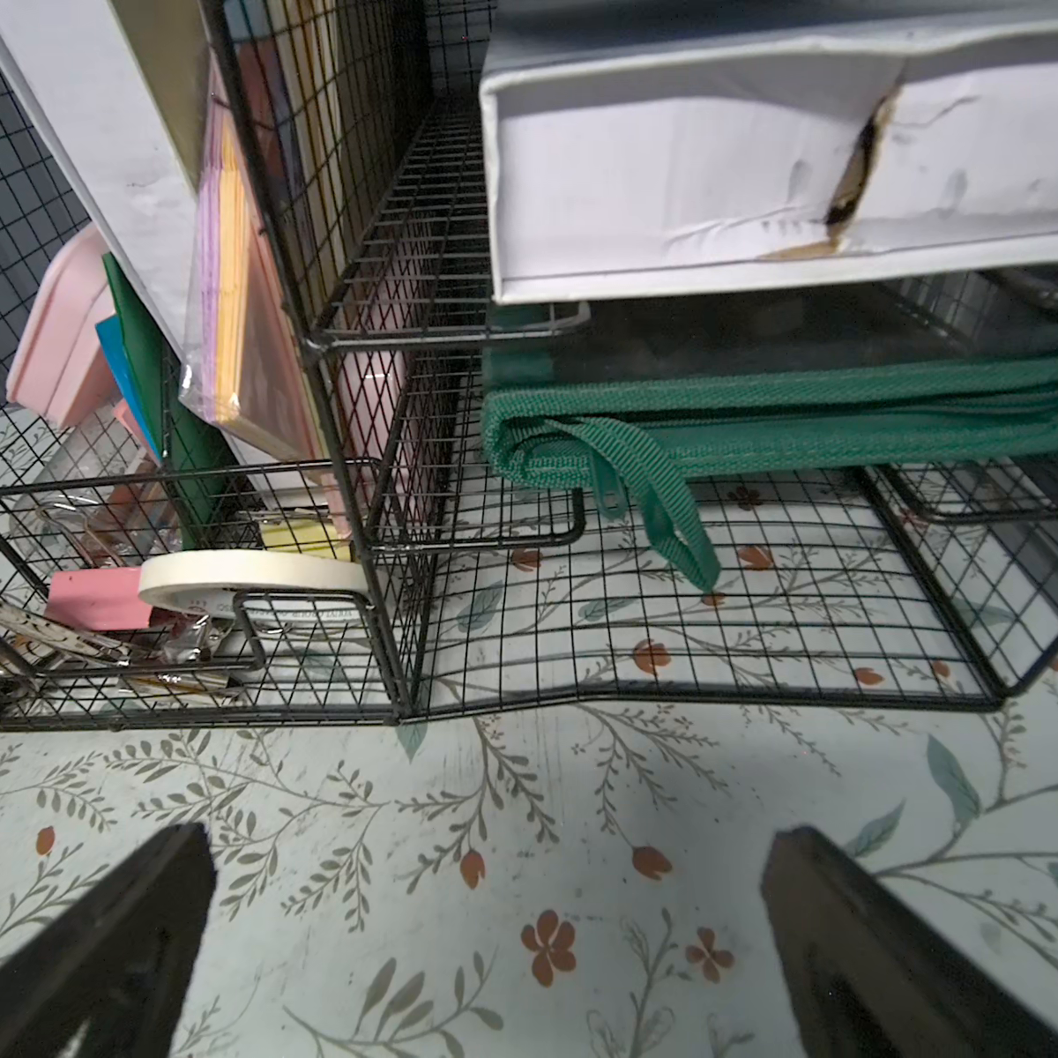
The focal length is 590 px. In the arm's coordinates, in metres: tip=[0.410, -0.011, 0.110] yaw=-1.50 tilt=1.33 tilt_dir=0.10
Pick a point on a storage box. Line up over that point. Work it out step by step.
Storage box: at (745, 145)
Spot straight below the gripper: (527, 1029)
Error right in the picture ≈ 0.056 m
Error up in the picture ≈ 0.103 m
Picture right, in the arm's axes = (cos(yaw), sin(yaw)) = (cos(-1.50), sin(-1.50)) = (0.071, -0.997)
Picture up, in the arm's axes = (-sin(yaw), cos(yaw)) = (0.997, 0.071)
Move = error right × picture right + error up × picture up = 0.056 × (0.071, -0.997) + 0.103 × (0.997, 0.071) = (0.107, -0.049) m
Target = tip + move = (0.410, -0.011) + (0.107, -0.049) = (0.517, -0.060) m
Distance to move = √(0.107² + (-0.049)²) = 0.118 m
Lined up before the move (within 0.02 m)? 0.118 ≥ 0.02, so no
